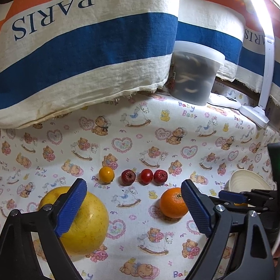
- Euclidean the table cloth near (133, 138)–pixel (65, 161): 15 cm
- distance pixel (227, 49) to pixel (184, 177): 30 cm
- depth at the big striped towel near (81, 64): 13 cm
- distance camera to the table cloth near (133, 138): 23 cm
